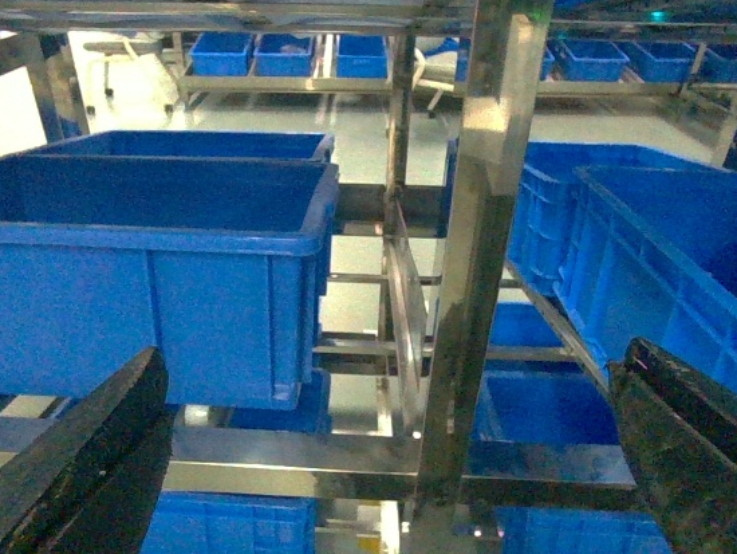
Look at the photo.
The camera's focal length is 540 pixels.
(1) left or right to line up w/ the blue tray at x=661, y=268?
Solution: Right.
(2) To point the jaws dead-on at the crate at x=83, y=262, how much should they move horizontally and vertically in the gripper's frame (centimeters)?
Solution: 22.2 centimeters left; 16.9 centimeters down.
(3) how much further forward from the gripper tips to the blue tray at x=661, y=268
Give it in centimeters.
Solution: 29.4 centimeters.
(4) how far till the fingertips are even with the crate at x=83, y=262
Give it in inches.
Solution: 11.9 inches.
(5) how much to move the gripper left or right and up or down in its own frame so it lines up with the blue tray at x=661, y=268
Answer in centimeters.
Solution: 25.2 centimeters right; 17.3 centimeters down.
